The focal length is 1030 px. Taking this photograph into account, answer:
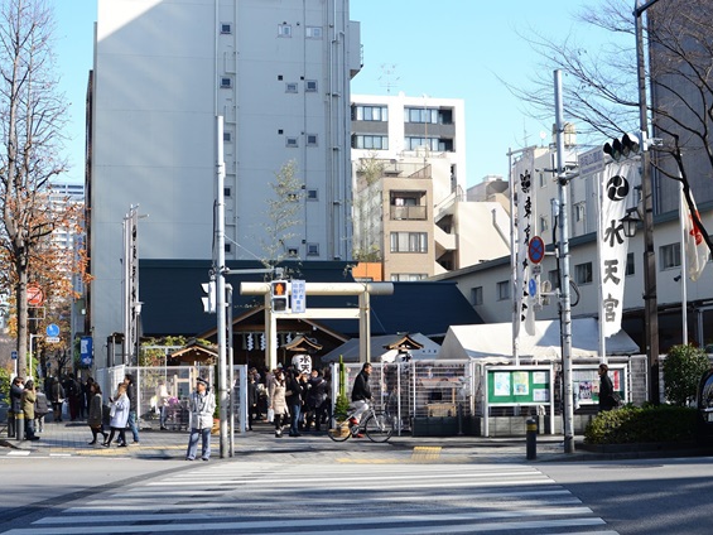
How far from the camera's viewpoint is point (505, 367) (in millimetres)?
26093

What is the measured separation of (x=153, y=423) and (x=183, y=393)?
7.87ft

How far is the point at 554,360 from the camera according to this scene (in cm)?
2799

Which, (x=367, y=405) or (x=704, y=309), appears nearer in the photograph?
(x=367, y=405)

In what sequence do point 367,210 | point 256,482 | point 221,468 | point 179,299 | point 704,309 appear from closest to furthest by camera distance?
point 256,482, point 221,468, point 704,309, point 179,299, point 367,210

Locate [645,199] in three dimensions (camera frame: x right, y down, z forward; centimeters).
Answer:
(628, -147, 2227)

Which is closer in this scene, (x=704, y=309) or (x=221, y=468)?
(x=221, y=468)

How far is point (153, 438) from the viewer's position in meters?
28.9

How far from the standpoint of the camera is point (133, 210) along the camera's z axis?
1493 inches

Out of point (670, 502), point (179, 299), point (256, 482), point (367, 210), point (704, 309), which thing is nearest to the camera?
point (670, 502)

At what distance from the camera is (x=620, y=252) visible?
86.7 feet

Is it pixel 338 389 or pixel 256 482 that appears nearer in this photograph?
pixel 256 482

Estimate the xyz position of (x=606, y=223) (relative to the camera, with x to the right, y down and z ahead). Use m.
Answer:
(6.31, -1.10, 25.88)

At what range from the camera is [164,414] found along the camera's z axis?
31.8 m

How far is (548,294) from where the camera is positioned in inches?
1010

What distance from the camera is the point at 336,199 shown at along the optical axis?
2251 inches

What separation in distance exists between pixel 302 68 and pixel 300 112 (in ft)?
8.20

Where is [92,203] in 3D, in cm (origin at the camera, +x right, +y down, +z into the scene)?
(-1365, -330, 5353)

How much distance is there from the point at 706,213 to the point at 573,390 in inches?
459

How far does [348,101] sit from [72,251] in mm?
23140

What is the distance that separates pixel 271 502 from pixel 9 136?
69.1ft

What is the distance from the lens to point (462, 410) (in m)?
27.3

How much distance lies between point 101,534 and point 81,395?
102 feet
